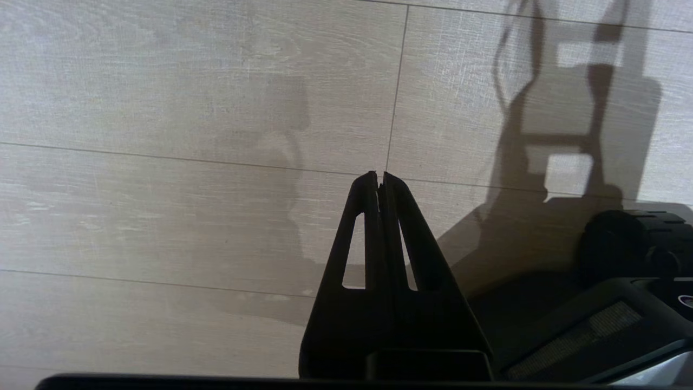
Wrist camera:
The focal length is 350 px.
Out of the spot at pixel (91, 197) and the spot at pixel (645, 22), the one further from the camera is the spot at pixel (91, 197).
The camera's distance to the spot at pixel (109, 97) comes out to forty-two centimetres.
Measured from the camera, the spot at pixel (324, 27) is thirty-eight centimetres away.
